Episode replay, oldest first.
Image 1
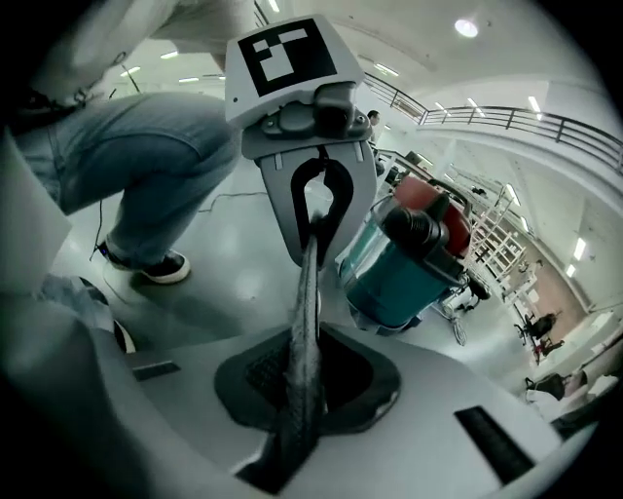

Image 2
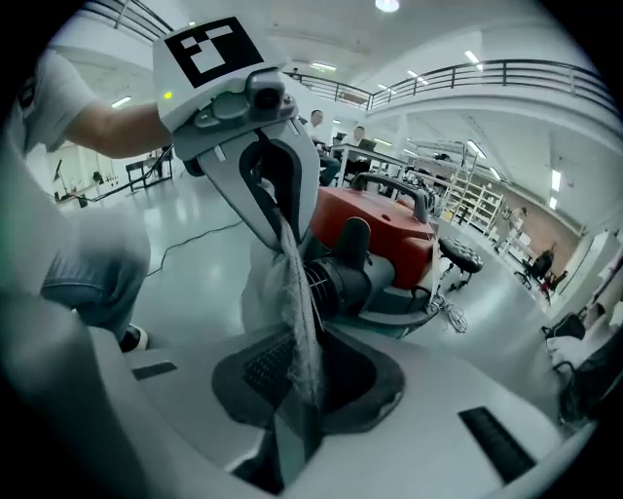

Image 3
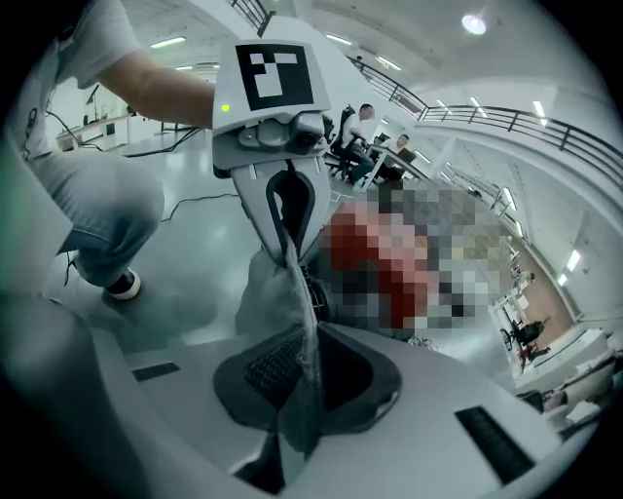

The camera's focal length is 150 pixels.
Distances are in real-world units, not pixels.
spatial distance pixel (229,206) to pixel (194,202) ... 216mm
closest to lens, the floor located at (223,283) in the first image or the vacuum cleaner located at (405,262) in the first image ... the vacuum cleaner
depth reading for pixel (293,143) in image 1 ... 100mm
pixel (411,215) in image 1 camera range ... 211mm
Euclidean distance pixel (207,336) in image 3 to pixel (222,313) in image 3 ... 91mm
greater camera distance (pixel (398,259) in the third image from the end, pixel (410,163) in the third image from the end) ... pixel (410,163) in the third image from the end
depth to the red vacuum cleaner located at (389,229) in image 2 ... 145mm
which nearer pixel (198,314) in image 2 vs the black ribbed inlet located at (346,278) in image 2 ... the black ribbed inlet located at (346,278) in image 2
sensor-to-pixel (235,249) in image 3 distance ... 622mm
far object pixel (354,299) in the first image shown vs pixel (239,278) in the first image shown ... pixel (239,278) in the first image shown
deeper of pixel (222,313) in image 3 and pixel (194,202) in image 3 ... pixel (194,202) in image 3
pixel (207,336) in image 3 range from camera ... 354mm
